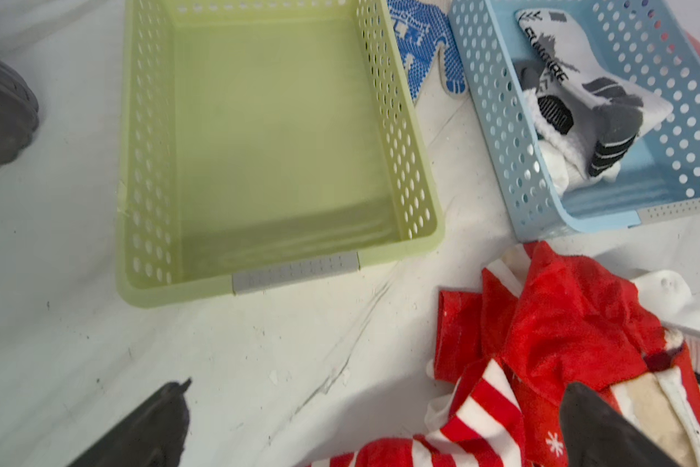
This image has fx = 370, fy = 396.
**Question:** Would telling the robot to swing its gripper rightward in the camera frame send it away from it or toward it, with respect to the blue dotted glove? Return JSON.
**Answer:** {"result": "toward it"}

**Question:** If only the gripper can be moved, which way, right or left, should it go in the camera image to line up with the blue dotted glove? Return JSON.
**Answer:** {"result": "right"}

